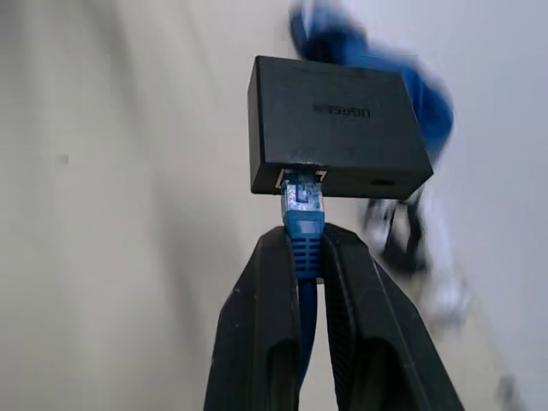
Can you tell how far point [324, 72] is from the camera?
In camera coordinates, point [324, 72] has a depth of 110 millimetres.
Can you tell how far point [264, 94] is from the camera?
In camera coordinates, point [264, 94] has a depth of 102 millimetres.
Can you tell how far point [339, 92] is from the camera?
In camera coordinates, point [339, 92] has a depth of 108 millimetres.
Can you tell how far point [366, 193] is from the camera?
In camera coordinates, point [366, 193] has a depth of 111 millimetres.
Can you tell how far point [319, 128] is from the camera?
In camera coordinates, point [319, 128] has a depth of 101 millimetres.
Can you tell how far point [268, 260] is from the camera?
In camera coordinates, point [268, 260] has a depth of 74 millimetres.
